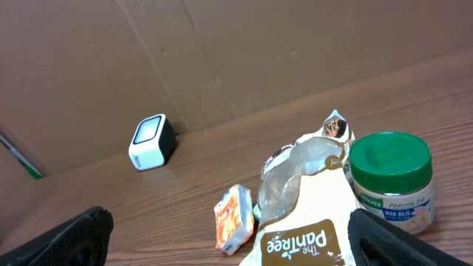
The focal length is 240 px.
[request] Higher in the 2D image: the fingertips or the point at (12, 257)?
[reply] the fingertips
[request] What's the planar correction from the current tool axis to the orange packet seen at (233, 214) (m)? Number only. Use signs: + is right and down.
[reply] -0.002, 0.143
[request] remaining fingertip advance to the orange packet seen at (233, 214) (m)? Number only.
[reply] 0.154
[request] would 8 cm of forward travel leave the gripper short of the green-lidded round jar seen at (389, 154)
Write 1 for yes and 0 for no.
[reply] 1
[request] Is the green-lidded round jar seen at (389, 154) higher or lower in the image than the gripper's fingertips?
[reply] higher
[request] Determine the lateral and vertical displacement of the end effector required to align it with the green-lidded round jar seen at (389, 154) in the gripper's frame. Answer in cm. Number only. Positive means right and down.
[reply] 14.4, 4.0
